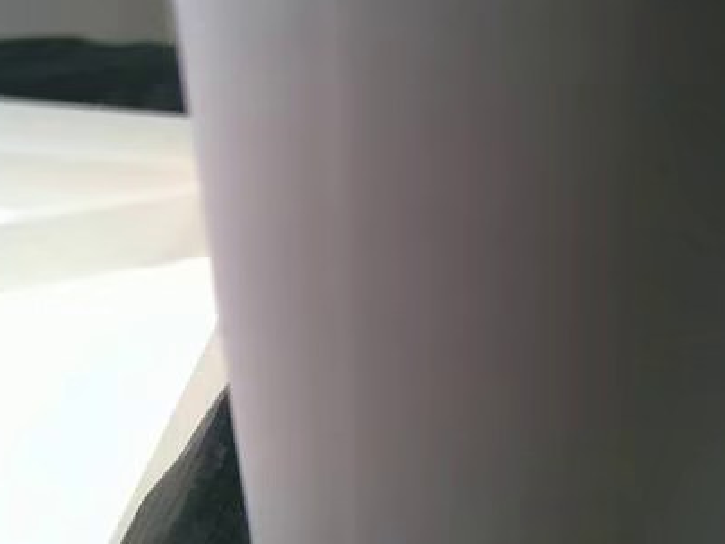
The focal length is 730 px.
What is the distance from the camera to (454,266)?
0.156ft

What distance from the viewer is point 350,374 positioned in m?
0.05

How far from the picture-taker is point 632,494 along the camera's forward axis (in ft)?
0.17

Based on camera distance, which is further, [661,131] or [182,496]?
[182,496]

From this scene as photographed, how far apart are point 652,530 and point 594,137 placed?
0.102ft

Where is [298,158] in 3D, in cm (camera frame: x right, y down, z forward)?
(-0.4, -0.8, 5.0)

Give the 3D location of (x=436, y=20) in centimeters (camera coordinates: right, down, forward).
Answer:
(0.4, -1.5, 4.2)

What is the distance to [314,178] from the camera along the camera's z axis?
0.05 meters

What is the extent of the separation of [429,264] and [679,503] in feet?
0.09

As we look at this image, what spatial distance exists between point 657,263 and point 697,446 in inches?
0.60

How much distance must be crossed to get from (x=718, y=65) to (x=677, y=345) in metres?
0.02

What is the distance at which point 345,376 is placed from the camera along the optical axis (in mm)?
54

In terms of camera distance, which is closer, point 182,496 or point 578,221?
point 578,221

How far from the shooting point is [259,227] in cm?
5.4

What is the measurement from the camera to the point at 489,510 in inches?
2.13

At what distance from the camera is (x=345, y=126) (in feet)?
0.15

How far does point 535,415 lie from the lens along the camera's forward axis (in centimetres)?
5.0

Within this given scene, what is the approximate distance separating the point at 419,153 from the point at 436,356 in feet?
0.05

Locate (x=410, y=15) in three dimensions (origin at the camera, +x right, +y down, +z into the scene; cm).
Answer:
(0.3, -1.5, 4.3)
